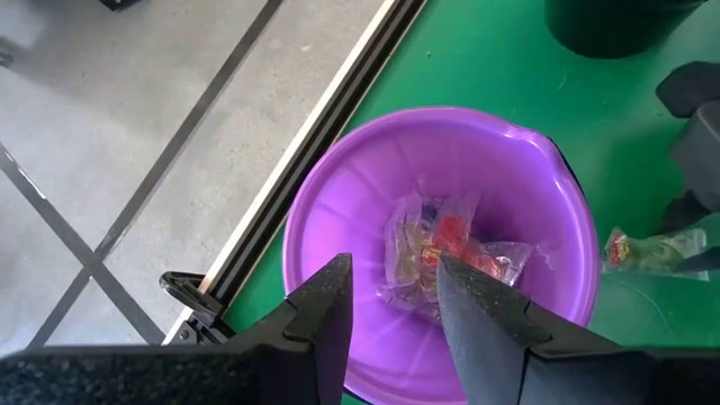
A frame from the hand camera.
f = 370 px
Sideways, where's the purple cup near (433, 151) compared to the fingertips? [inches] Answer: 1.4 in to the right.
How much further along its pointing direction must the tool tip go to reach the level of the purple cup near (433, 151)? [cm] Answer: 14.0 cm.
